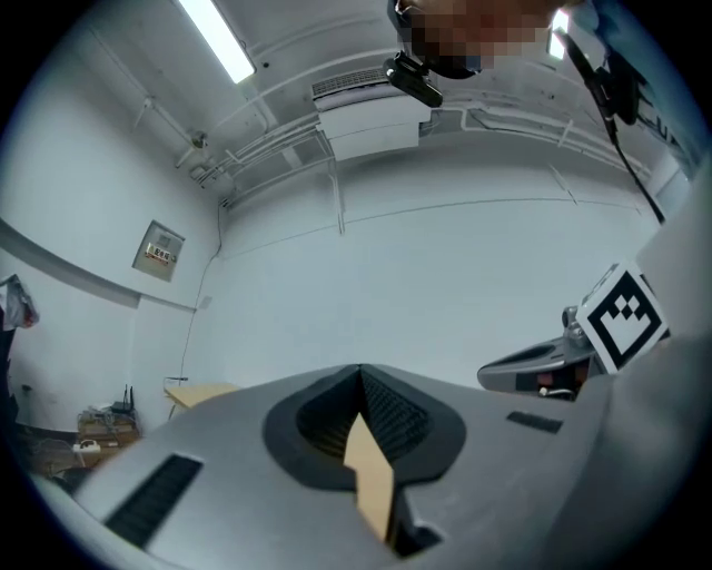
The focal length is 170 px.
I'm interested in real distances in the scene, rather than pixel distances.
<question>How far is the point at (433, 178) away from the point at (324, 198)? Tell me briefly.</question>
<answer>About 1040 mm.</answer>
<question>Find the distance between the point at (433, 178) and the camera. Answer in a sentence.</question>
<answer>It's 1296 mm away.</answer>
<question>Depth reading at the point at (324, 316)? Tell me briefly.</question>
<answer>Roughly 1130 mm.</answer>
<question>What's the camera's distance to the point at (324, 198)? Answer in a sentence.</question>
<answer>It's 1513 mm away.</answer>
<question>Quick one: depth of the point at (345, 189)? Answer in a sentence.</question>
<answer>Its depth is about 1496 mm.</answer>
